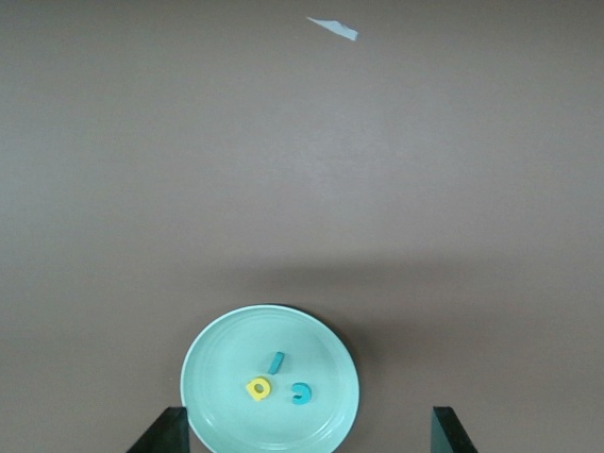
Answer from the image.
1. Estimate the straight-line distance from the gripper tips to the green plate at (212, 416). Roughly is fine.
approx 36 cm
